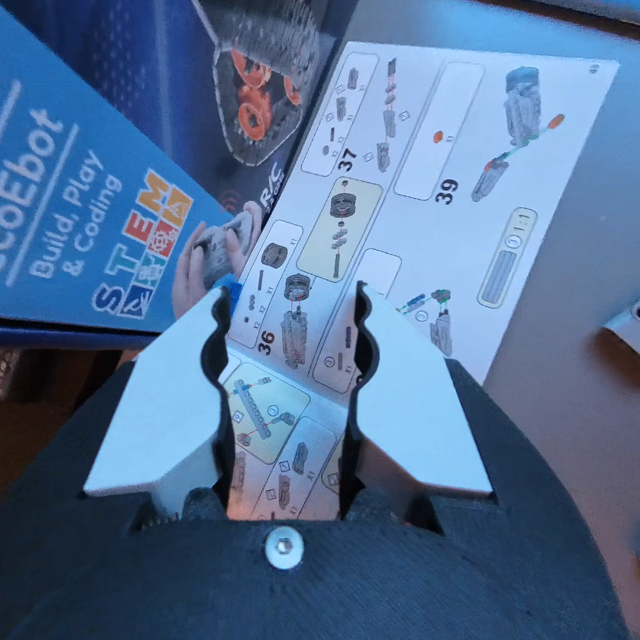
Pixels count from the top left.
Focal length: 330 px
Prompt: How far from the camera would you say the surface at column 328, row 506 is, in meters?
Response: It's 0.137 m away.

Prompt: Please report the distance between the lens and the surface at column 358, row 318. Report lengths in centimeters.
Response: It's 13.0 cm away.

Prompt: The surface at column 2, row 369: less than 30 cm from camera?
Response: Yes

